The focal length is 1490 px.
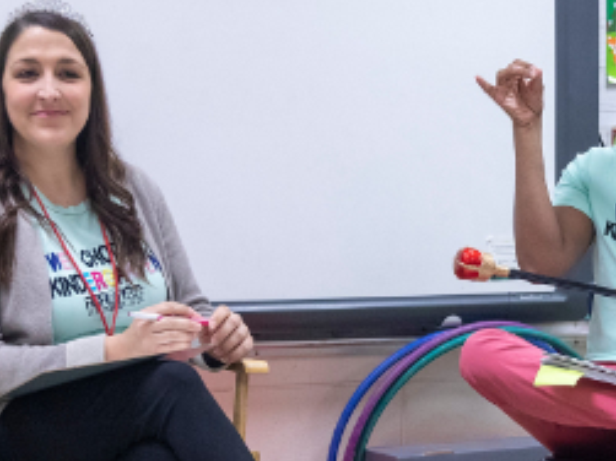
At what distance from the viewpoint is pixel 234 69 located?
11.1 feet

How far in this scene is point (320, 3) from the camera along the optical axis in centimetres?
346

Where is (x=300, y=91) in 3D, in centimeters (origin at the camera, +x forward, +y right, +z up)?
(344, -1, 31)

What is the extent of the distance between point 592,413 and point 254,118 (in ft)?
4.22

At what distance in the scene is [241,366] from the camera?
277 centimetres

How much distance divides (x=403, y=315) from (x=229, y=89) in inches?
25.1

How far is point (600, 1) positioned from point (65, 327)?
5.63ft

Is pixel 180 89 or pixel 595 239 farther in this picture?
pixel 180 89

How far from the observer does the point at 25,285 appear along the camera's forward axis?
262cm

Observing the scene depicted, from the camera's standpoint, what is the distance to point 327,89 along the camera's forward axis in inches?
136

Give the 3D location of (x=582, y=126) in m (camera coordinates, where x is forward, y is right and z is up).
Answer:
(3.56, 0.66, 0.25)

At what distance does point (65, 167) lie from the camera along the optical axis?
279 centimetres

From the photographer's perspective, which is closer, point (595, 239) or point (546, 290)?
point (595, 239)

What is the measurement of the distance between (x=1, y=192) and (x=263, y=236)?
849mm

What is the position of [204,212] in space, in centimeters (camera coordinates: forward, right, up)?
(337, -22, 4)

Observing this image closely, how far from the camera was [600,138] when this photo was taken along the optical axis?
3672 millimetres

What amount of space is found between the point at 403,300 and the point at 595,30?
2.65ft

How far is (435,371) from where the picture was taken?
3564 millimetres

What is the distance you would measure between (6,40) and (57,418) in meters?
0.67

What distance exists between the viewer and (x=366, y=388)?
3.34 metres

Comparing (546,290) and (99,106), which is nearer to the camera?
(99,106)
